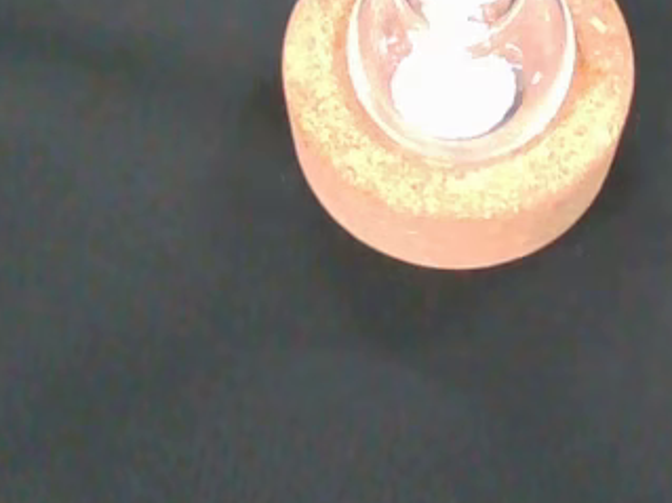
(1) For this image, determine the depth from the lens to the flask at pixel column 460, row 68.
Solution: 27.0 centimetres
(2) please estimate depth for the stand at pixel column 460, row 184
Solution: 27.4 centimetres
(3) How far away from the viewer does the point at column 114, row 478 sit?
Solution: 28.1 centimetres
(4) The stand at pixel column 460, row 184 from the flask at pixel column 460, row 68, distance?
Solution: 2.5 centimetres
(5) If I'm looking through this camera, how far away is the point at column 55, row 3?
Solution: 32.6 centimetres
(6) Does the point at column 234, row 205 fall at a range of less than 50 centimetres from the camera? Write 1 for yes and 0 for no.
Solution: 1
